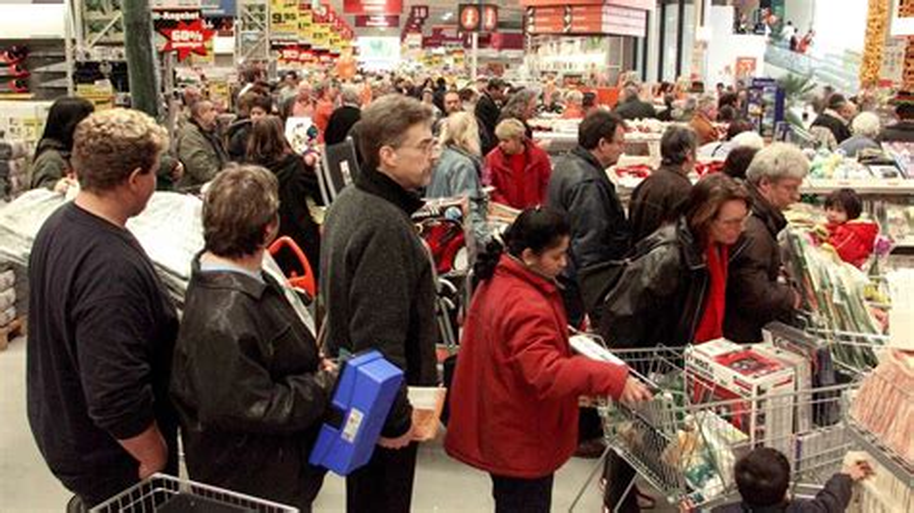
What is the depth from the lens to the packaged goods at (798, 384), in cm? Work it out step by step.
Opposite edges: (764, 342), (809, 430)
Physical size across the line of sight ≈ 33.1 cm
Apparent size = √((809 - 764)² + (430 - 342)²) = 99 px
Focal length ≈ 970 px
Distance = focal length × physical size / apparent size = 970 × 33.1 / 99 = 324.3 cm
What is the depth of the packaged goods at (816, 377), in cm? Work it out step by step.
Opposite edges: (777, 322), (837, 422)
Physical size across the line of sight ≈ 40.3 cm
Apparent size = √((837 - 777)² + (422 - 322)²) = 117 px
Distance = focal length × physical size / apparent size = 970 × 40.3 / 117 = 334.1 cm
